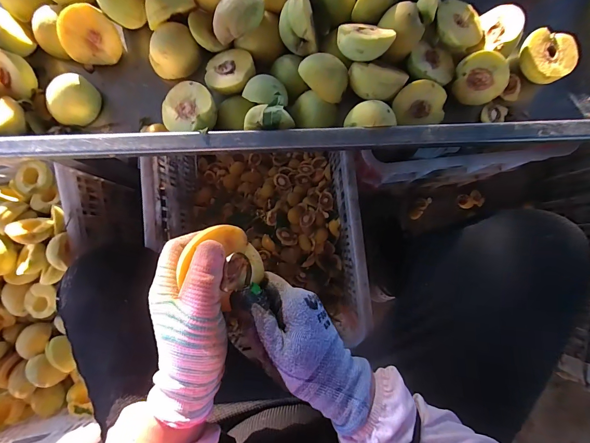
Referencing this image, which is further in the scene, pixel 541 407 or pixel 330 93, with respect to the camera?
pixel 541 407

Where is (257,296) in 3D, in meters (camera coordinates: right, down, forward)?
(-0.031, 0.062, 0.253)

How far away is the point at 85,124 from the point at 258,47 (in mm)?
242

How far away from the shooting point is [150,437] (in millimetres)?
226

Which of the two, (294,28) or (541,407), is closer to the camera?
(294,28)

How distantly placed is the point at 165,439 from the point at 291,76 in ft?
1.259

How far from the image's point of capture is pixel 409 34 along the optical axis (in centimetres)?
36.0

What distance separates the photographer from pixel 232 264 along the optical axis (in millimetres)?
253

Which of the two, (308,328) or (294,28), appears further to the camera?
(294,28)

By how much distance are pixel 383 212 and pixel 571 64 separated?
44.6 centimetres

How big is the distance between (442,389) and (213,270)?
303mm

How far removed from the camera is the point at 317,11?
0.386 metres

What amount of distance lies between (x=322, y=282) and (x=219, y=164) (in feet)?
1.214

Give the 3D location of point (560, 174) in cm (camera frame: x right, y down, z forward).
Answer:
(62.3, -11.0, 71.9)

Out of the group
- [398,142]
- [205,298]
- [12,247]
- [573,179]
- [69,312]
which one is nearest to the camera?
[205,298]

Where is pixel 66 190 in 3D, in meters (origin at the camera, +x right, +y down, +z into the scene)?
(-0.391, -0.054, 0.525)

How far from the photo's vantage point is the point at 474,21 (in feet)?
1.249

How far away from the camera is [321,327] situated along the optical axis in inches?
10.25

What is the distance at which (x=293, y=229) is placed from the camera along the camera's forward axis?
0.631 m

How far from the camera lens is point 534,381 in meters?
0.311

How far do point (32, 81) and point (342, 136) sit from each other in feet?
1.269

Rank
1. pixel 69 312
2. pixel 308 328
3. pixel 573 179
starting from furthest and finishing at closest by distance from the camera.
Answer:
1. pixel 573 179
2. pixel 69 312
3. pixel 308 328

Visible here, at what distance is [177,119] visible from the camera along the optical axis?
0.369 m
